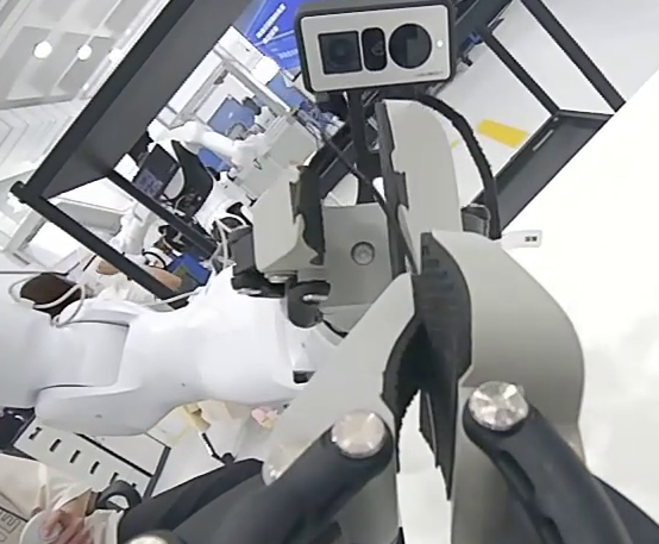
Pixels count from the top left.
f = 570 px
Which of the spot at pixel (527,386) and the spot at pixel (648,291) is at the front, depth-wise?
A. the spot at pixel (527,386) B. the spot at pixel (648,291)
A
How much extra depth does the spot at pixel (170,393) have over the spot at pixel (283,245)?
A. 5.1 inches B. 19.3 inches C. 37.9 inches D. 9.9 inches
D
From where this photo was taken, how far away is the spot at pixel (554,160)?
A. 35.9 inches B. 68.5 inches
A
does the spot at pixel (587,172) sit closer to the lens than the spot at pixel (372,385) does
A. No B. Yes
A
